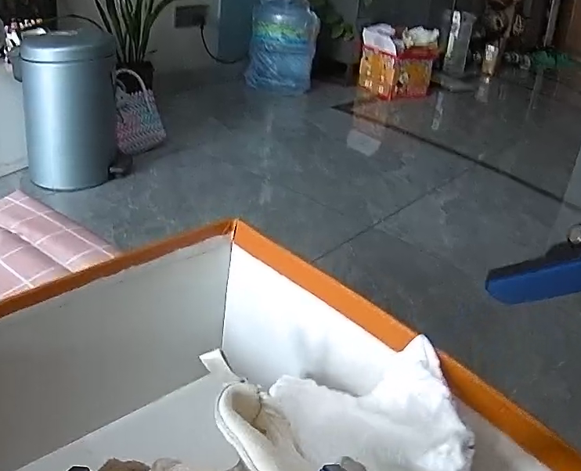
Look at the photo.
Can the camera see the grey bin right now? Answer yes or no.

yes

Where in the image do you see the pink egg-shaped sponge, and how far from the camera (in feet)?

not in the image

